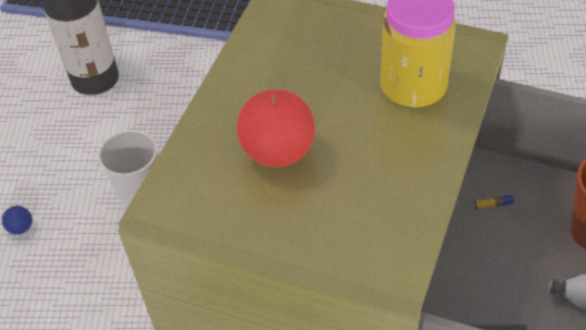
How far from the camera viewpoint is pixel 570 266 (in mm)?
931

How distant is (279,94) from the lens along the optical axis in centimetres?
80.5

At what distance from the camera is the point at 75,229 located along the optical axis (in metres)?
1.211

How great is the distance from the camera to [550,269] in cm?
93.0

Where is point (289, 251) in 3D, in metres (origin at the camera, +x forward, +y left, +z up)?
(0.776, 0.003, -0.076)

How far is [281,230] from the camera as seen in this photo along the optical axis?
0.791m

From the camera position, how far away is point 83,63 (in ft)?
4.315

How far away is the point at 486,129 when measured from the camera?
39.78 inches

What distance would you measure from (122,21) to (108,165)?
364mm

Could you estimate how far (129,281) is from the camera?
1.154m

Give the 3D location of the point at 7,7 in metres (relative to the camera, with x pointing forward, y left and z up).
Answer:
(1.484, 0.473, 0.261)

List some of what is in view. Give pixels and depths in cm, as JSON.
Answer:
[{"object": "ball", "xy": [16, 220], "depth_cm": 118.2}, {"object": "cup", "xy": [127, 159], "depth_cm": 120.2}, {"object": "keyboard", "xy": [148, 0], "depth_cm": 147.5}]
